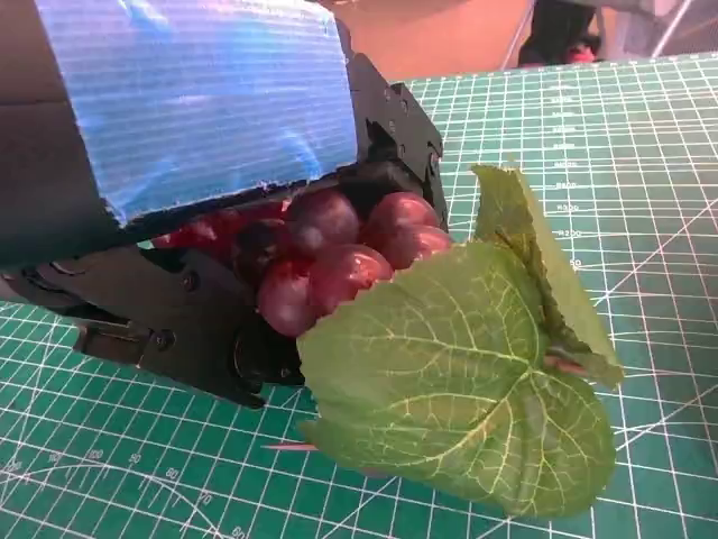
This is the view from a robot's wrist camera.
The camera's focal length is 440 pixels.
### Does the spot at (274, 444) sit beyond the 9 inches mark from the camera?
no

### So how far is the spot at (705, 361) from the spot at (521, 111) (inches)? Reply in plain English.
The real-world distance between the spot at (705, 361) and the spot at (521, 111) is approximately 7.1 inches.

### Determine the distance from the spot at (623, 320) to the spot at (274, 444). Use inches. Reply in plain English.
The direct distance between the spot at (623, 320) and the spot at (274, 444) works out to 5.1 inches.

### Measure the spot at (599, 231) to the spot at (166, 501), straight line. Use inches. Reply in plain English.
The distance of the spot at (599, 231) from the spot at (166, 501) is about 7.7 inches.

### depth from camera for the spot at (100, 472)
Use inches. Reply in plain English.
From the lens, the spot at (100, 472) is about 6.1 inches away.

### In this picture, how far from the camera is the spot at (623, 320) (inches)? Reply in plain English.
The depth of the spot at (623, 320) is 6.1 inches.

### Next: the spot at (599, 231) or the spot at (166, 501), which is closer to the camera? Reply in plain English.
Comparing how far the spot at (599, 231) and the spot at (166, 501) are from the camera, the nearer is the spot at (166, 501).

